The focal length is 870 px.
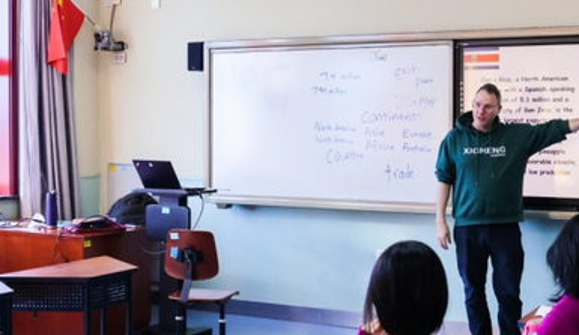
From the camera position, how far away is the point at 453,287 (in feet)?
18.7

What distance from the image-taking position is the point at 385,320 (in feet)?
6.27

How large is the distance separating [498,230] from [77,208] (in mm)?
3543

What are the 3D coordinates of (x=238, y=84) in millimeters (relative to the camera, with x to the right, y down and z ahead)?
(-372, -604, 6370)

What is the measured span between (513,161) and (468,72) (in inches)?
37.8

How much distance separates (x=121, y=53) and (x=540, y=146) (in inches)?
144

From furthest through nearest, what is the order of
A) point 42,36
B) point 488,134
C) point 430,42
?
1. point 42,36
2. point 430,42
3. point 488,134

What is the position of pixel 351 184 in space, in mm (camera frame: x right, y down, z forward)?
(423, 114, 5943)

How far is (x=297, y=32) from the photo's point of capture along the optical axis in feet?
20.3

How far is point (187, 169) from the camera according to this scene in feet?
22.2

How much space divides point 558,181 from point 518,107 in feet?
1.70

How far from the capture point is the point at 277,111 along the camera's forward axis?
622cm

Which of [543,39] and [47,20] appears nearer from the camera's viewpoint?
[543,39]

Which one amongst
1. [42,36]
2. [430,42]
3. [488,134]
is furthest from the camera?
[42,36]

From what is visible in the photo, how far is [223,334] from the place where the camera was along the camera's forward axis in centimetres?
537

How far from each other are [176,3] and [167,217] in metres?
1.86

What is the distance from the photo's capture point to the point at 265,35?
6.34m

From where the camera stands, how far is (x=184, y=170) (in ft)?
22.2

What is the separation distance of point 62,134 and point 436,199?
3.06 m

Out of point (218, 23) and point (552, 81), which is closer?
point (552, 81)

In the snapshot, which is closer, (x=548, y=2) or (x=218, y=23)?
(x=548, y=2)

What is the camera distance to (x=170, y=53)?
6801 mm

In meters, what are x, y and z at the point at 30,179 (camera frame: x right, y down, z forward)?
(-1.91, 0.09, 6.52)
